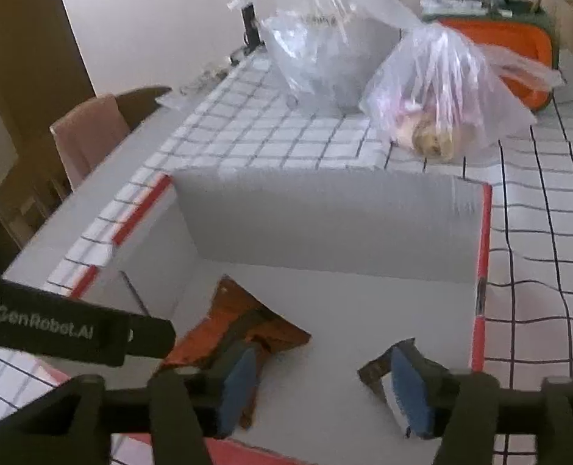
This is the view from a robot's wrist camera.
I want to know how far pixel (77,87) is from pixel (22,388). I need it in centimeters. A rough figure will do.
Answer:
~232 centimeters
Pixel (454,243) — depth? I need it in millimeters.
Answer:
Its depth is about 331 millimeters.
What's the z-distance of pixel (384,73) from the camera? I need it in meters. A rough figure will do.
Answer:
Depth: 0.51 meters.
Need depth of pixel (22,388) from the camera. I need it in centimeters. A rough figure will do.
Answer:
About 36 centimeters.
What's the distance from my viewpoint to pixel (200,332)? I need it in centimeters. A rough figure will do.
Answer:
I'd estimate 31 centimeters.
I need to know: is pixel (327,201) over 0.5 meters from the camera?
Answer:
no
